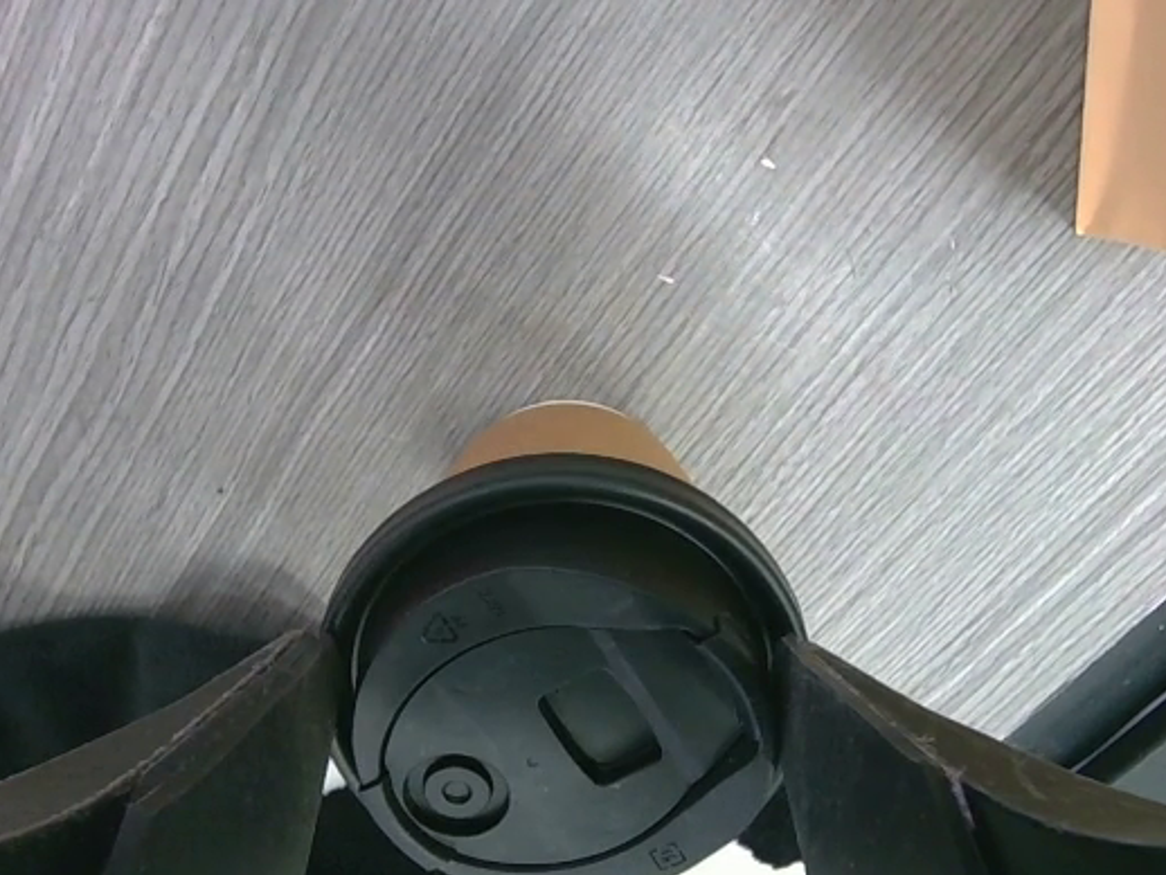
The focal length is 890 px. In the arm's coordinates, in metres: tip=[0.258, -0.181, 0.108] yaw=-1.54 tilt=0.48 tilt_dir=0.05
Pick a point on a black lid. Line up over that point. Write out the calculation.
Black lid: pixel (559, 624)
Going straight down, the gripper lands at: (554, 652)
Offset right in the image ≈ 0.001 m
Offset up in the image ≈ 0.011 m
Image right, in the arm's axes = (cos(yaw), sin(yaw)) = (cos(-1.54), sin(-1.54)) = (0.031, -1.000)
Image up, in the arm's axes = (-sin(yaw), cos(yaw)) = (1.000, 0.031)
Move = offset right × image right + offset up × image up = 0.001 × (0.031, -1.000) + 0.011 × (1.000, 0.031) = (0.011, -0.001) m
New position = tip + move = (0.258, -0.181) + (0.011, -0.001) = (0.269, -0.182) m
Distance to move = √(0.011² + (-0.001)²) = 0.011 m
Already lined up (within 0.02 m)? 0.011 < 0.02, so yes
